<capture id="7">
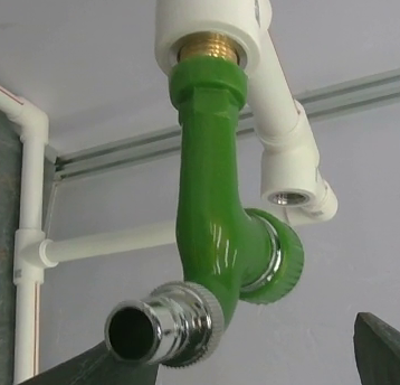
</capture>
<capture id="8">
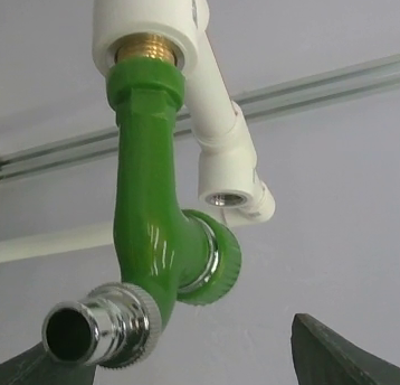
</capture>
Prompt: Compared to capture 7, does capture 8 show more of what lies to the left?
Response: no

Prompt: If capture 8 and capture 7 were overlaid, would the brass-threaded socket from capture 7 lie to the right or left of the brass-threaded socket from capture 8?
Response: right

